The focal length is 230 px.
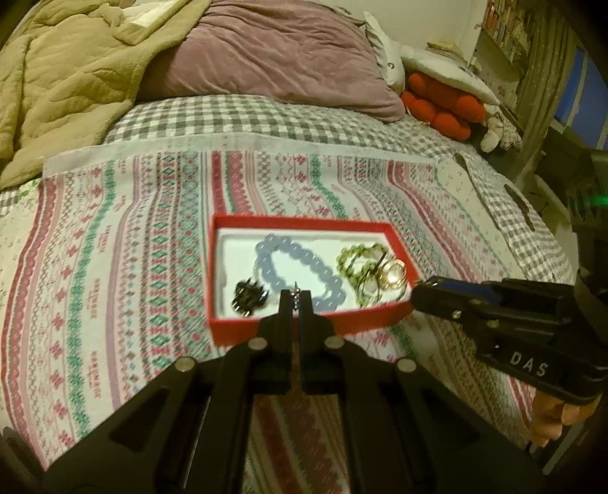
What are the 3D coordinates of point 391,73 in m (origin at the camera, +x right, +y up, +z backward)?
(0.350, 0.594, -0.630)

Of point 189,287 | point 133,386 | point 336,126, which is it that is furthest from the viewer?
point 336,126

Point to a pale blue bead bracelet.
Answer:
[268,266]

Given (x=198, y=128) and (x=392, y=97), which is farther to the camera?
(x=392, y=97)

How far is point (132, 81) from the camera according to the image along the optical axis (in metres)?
0.312

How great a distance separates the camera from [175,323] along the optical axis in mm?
164

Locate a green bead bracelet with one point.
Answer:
(352, 262)

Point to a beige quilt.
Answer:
(65,76)

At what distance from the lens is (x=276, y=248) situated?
0.650 feet

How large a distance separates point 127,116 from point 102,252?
0.978 feet

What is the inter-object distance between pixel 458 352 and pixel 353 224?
19.5 cm

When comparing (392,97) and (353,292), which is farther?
(392,97)

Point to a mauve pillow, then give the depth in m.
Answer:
(274,53), 0.462 m

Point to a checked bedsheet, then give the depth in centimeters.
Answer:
(228,118), 34.5 centimeters

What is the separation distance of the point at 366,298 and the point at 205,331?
0.453ft

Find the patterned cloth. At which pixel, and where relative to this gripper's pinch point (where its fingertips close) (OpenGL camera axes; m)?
(114, 247), offset (-0.184, 0.027, -0.058)

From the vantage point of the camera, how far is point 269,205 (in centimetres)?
28.3

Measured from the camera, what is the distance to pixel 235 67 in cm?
43.7

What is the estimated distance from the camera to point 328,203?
308 millimetres

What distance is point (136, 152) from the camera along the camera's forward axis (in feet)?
0.829

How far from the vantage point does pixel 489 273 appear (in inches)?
11.63

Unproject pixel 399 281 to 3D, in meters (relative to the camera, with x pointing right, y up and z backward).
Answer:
(0.099, -0.039, -0.202)

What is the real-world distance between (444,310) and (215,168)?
309 mm
